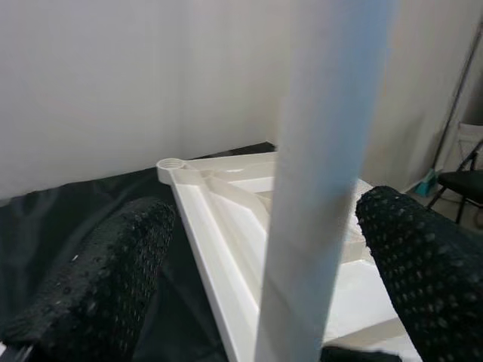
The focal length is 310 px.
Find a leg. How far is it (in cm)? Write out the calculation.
Position in the image: (317, 173)
Opposite edges: (275, 175), (355, 184)
Size in pixels = √((355 − 275)² + (184 − 175)²) = 81 px
Actual size ≈ 2.7 cm
Distance = focal length × actual size ÷ size in pixels = 310 × 2.7 ÷ 81 = 10.3 cm
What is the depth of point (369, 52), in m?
0.09
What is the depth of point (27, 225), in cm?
46.6
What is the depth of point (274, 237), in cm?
10.9
